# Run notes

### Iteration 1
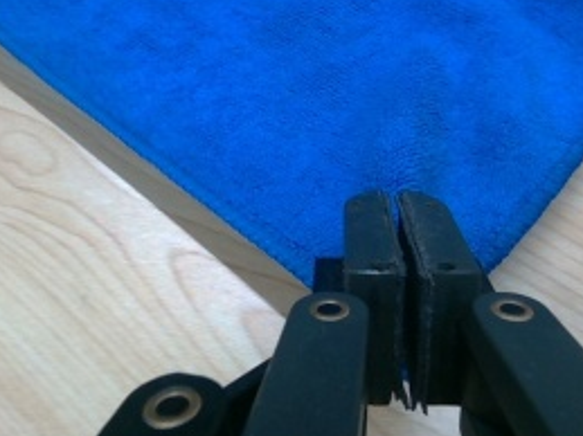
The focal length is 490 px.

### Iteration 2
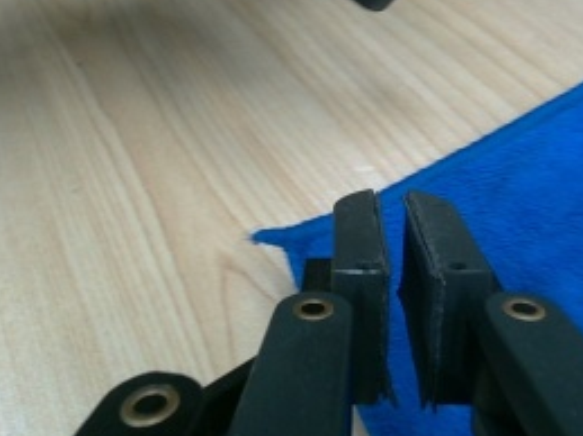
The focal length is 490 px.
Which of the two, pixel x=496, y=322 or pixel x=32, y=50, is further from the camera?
Pixel x=32, y=50.
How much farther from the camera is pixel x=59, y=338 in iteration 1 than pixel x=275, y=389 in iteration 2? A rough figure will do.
82 mm.
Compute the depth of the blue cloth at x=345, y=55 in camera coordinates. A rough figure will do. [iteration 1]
Approximately 170 mm.
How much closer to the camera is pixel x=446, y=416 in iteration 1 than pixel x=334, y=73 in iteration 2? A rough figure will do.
66 mm.
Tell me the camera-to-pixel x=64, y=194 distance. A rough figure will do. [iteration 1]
Approximately 159 mm.
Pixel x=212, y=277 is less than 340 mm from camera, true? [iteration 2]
Yes.
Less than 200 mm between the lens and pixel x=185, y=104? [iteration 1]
Yes.
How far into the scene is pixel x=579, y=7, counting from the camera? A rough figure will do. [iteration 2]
Approximately 185 mm.
